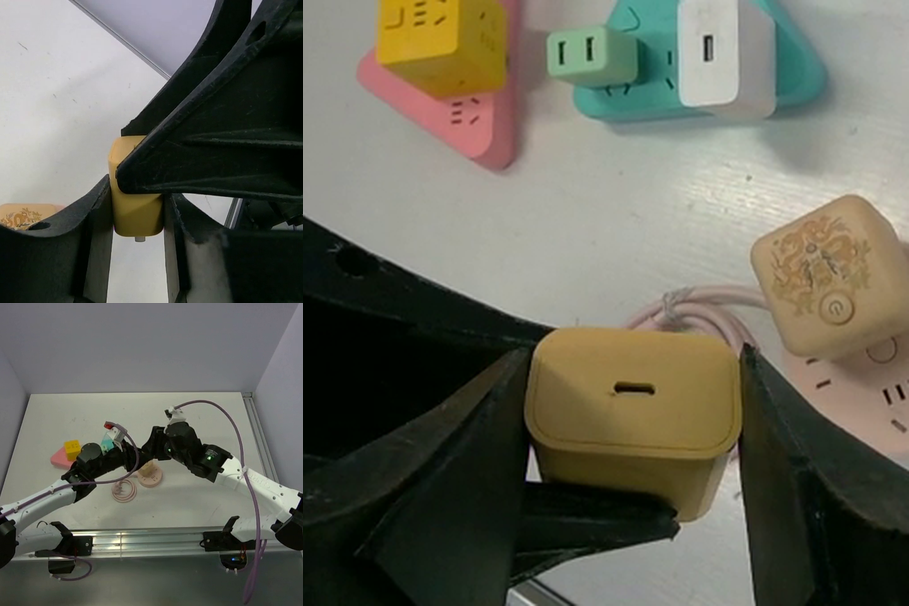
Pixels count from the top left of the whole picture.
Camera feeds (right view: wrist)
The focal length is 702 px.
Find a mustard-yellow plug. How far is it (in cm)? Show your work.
Pixel: (633, 407)
Opposite edges: (622, 489), (645, 330)
Size in pixels = sqrt((645 - 622)^2 + (489 - 330)^2) = 161 px
Real size: about 3.2 cm
Depth = focal length * real size / size in pixels = 702 * 3.2 / 161 = 14.0 cm
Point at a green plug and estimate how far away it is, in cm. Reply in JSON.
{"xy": [592, 54], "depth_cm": 37.6}
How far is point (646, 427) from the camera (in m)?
0.133
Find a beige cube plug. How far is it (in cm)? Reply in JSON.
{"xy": [838, 273], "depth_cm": 29.0}
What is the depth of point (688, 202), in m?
0.426
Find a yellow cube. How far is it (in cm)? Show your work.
Pixel: (441, 27)
Opposite edges: (377, 32), (508, 32)
Size in pixels = 508 - 377 = 131 px
Real size: about 8.3 cm
Depth = focal length * real size / size in pixels = 702 * 8.3 / 131 = 44.5 cm
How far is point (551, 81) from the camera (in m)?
0.488
